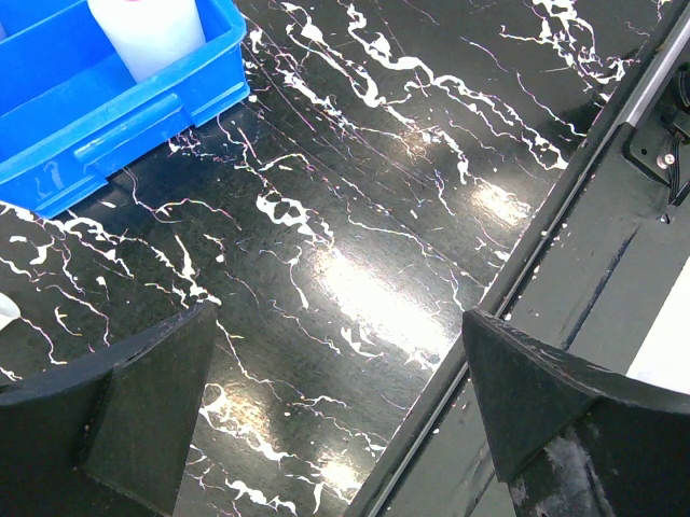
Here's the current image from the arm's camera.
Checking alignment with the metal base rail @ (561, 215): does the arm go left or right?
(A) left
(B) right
(B)
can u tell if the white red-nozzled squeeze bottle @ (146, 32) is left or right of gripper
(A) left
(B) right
(A)
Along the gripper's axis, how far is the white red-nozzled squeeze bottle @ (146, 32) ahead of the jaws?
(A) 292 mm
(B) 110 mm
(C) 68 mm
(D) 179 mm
(D)
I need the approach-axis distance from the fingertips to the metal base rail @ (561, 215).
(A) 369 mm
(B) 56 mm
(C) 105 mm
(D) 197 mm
(D)
